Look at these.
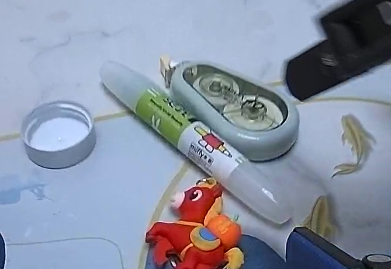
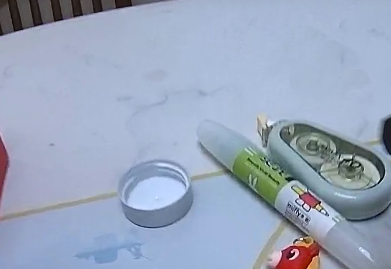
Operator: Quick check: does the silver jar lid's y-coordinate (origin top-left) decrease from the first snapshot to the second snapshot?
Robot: no
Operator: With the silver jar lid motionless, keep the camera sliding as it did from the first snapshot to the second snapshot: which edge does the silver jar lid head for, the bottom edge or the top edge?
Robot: the bottom edge
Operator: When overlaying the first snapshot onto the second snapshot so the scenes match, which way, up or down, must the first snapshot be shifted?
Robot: down
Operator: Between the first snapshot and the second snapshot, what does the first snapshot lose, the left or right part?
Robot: left
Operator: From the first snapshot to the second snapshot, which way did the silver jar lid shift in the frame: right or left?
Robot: right
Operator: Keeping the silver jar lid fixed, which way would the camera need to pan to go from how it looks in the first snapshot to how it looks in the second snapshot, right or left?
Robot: left
